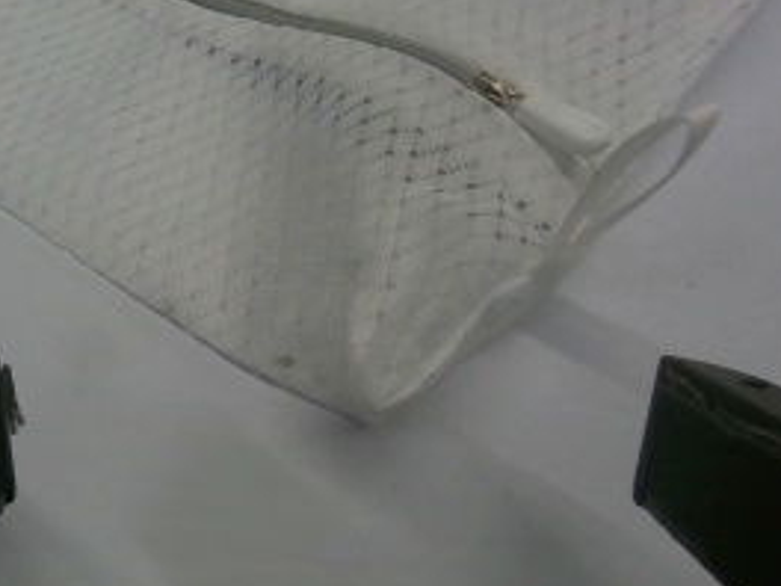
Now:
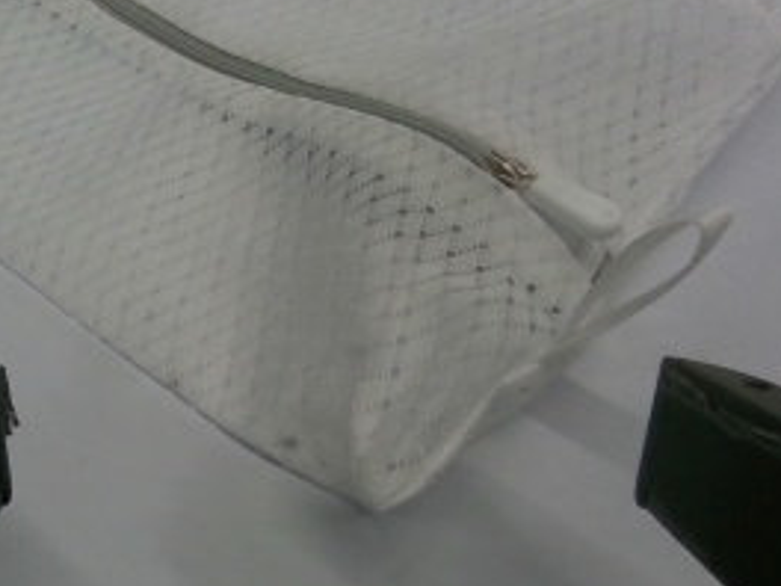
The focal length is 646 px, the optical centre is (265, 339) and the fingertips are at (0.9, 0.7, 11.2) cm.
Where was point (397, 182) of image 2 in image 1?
[386, 104]
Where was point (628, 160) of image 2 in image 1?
[616, 82]
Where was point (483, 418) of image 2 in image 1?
[477, 327]
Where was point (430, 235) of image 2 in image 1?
[420, 155]
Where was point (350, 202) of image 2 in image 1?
[340, 125]
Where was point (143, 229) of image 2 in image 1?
[133, 161]
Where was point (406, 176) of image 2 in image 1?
[395, 98]
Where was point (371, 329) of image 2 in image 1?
[365, 244]
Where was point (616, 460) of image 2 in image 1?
[608, 372]
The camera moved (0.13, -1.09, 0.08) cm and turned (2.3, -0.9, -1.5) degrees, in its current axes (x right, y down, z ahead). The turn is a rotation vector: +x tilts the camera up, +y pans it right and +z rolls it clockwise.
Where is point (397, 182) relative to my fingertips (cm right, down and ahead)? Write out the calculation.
Same point in image 1: (386, 104)
Lens distortion: small
Without the rotation = (386, 104) rotated by (-2.3, 0.9, 1.5) degrees = (401, 136)
Parallax in y = 136 - 182 = -46 px
Pixels from centre = 136 - 339 = -203 px
Depth = (focal length * move down - pixels from centre * move ahead) / parallax = (646 * (-1.09) - (-203) * 0.08) / (-46) = (-704.14 - (-16.24)) / (-46) = -687.9 / (-46) = 15.0 cm
Right of the camera = (x - centre x) * depth / focal length = (397 - 265) * 15.0 / 646 = 3.1 cm
Down from the camera = (y - centre y) * depth / focal length = (182 - 339) * 15.0 / 646 = -3.6 cm
From the fingertips = (right, down, depth) - fingertips = (3.1, -3.6, 15.0) - (0.9, 0.7, 11.2) = (2.2, -4.3, 3.8) cm
Between the fingers? no
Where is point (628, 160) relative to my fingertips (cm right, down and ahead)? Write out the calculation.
Same point in image 1: (616, 82)
Lens distortion: small
Without the rotation = (616, 82) rotated by (-2.3, 0.9, 1.5) degrees = (630, 119)
Parallax in y = 119 - 160 = -41 px
Pixels from centre = 119 - 339 = -220 px
Depth = (focal length * move down - pixels from centre * move ahead) / parallax = (646 * (-1.09) - (-220) * 0.08) / (-41) = (-704.14 - (-17.6)) / (-41) = -686.54 / (-41) = 16.7 cm
Right of the camera = (x - centre x) * depth / focal length = (628 - 265) * 16.7 / 646 = 9.4 cm
Down from the camera = (y - centre y) * depth / focal length = (160 - 339) * 16.7 / 646 = -4.6 cm
From the fingertips = (right, down, depth) - fingertips = (9.4, -4.6, 16.7) - (0.9, 0.7, 11.2) = (8.5, -5.3, 5.5) cm
Between the fingers? no
